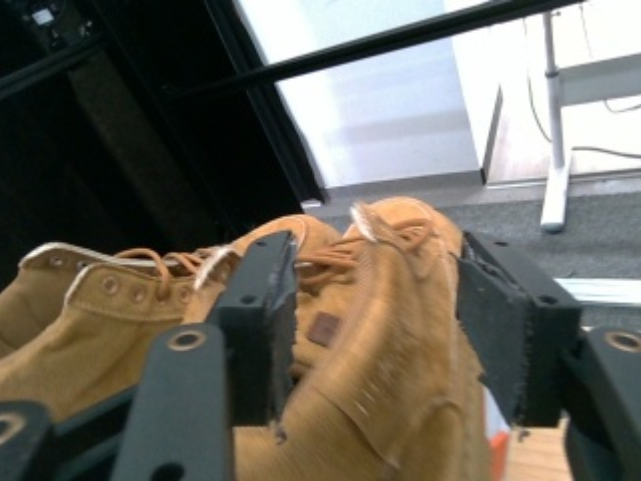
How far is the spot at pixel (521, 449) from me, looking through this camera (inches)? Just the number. 14.8
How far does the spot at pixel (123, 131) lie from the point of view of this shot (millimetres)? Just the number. 1331
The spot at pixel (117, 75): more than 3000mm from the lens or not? no
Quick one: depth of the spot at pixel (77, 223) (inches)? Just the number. 49.7
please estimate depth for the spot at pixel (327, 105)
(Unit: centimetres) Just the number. 176.2
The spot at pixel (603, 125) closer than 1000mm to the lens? no
